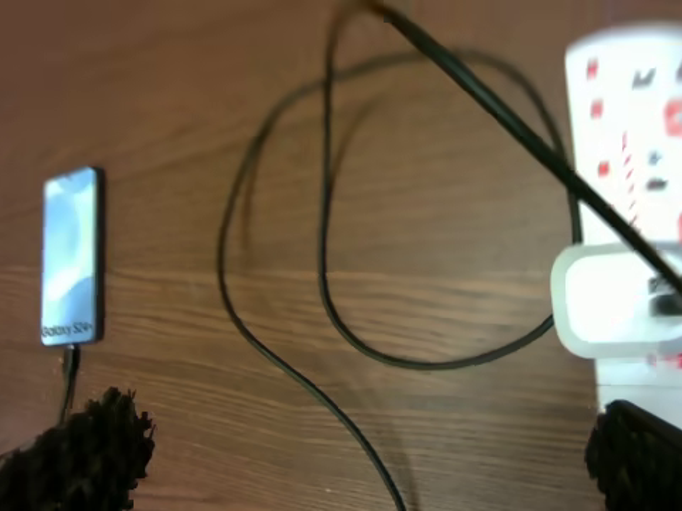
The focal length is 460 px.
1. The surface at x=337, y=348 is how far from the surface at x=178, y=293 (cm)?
Approximately 15.1 centimeters.
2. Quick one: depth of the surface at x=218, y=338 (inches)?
Roughly 14.1 inches from the viewpoint.
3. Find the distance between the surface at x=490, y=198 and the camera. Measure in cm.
26.9 centimeters.
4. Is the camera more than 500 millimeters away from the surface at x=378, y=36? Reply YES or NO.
NO
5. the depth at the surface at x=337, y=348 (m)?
Around 0.308 meters.
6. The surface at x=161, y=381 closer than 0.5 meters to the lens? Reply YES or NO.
YES
